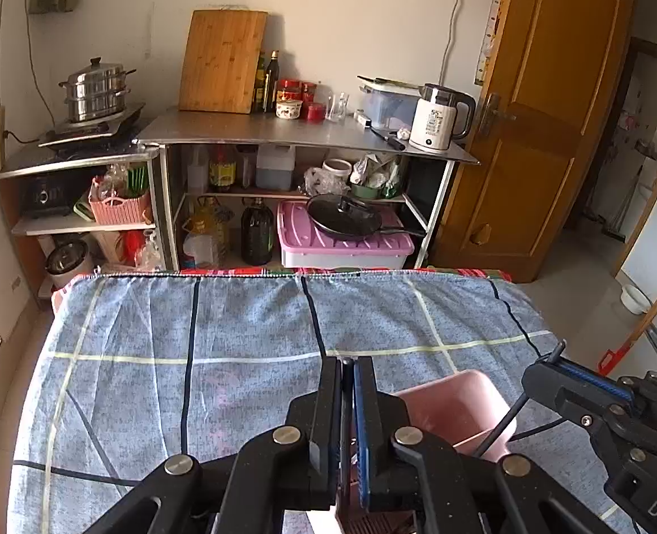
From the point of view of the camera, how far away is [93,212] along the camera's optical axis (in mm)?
1021

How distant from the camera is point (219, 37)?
3.644 ft

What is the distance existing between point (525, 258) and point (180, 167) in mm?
1784

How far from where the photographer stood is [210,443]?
0.996 ft

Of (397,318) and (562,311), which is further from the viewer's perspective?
(562,311)

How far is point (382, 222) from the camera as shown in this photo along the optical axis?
1.476 m

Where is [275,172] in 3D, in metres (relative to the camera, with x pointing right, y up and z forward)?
(-0.226, 0.398, 1.419)

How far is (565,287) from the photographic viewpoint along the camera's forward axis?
191.1 centimetres

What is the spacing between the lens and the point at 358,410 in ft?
0.295

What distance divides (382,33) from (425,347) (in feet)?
4.499

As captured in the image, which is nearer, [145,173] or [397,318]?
[397,318]

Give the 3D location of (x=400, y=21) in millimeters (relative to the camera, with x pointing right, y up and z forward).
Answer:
(294, 1069, 1213)

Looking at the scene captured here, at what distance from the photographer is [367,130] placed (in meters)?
1.280

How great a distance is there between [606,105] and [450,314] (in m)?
1.635

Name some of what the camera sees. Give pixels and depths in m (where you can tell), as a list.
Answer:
- thin black utensil handle (347, 393)
- pink utensil holder (452, 409): 0.259 m
- tablecloth (194, 373): 0.369 m
- wooden door (535, 95): 1.135 m
- table stand steel shelves (296, 135): 1.120 m

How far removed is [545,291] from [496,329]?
1.715 metres

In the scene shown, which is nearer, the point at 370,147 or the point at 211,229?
the point at 370,147

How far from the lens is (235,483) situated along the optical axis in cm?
6.3
